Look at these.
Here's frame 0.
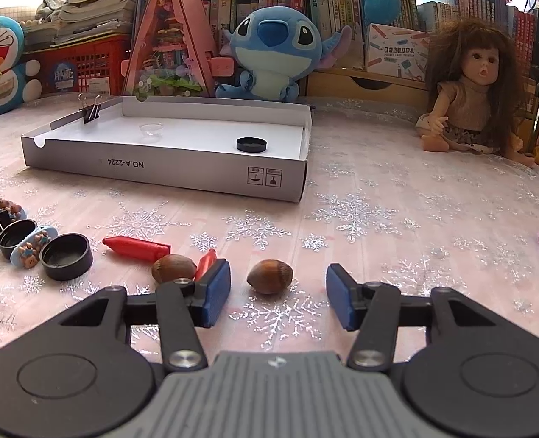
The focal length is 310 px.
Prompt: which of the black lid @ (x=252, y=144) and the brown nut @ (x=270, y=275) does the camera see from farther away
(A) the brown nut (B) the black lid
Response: B

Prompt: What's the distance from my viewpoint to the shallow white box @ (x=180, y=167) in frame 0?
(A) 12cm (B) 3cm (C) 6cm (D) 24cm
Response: D

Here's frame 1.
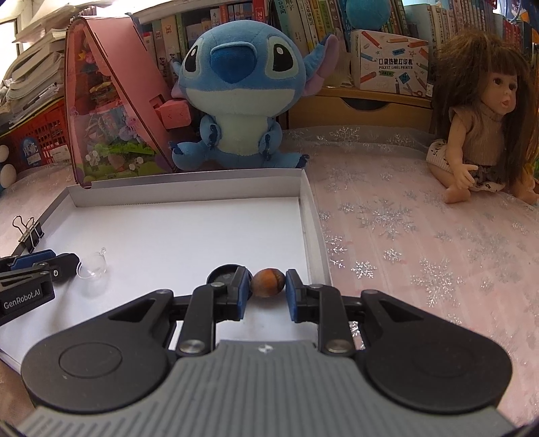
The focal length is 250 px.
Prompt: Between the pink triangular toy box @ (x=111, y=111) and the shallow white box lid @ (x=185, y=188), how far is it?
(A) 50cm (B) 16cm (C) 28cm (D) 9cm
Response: B

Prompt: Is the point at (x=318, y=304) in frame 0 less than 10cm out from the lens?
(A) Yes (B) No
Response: B

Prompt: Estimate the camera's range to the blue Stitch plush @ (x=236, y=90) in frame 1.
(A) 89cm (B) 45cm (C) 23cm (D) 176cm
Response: C

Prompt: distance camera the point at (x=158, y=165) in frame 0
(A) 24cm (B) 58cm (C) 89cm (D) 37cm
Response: A

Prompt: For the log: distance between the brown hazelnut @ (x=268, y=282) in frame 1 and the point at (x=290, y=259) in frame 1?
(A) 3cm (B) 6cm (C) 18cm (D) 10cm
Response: B

